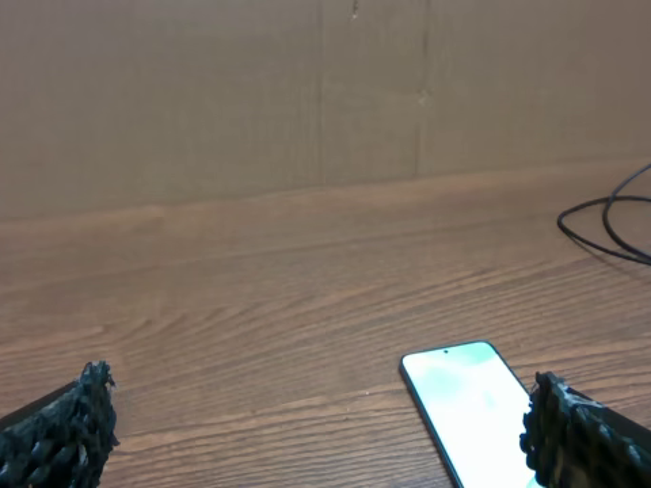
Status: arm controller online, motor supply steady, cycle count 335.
> farther from camera: the spot at pixel (x=536, y=163) or the spot at pixel (x=592, y=442)?
spot at pixel (x=536, y=163)
> distance from camera to the brown cardboard wall at pixel (x=300, y=95) (centimetres)? Just the number.
57.7
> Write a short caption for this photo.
Phone between gripper fingers
> I want to know how far the spot at pixel (x=624, y=54) is from the camera. Report lengths in centimetres. Just the number.
64.8
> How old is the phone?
Can't tell from the photo
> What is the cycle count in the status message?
The cycle count is 335.
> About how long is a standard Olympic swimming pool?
50 metres
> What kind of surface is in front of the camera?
It is a brown surface with a wood-grain pattern.
> Depth check: which is nearer the camera, the spot at pixel (x=129, y=452) or the spot at pixel (x=79, y=458)?
spot at pixel (x=79, y=458)
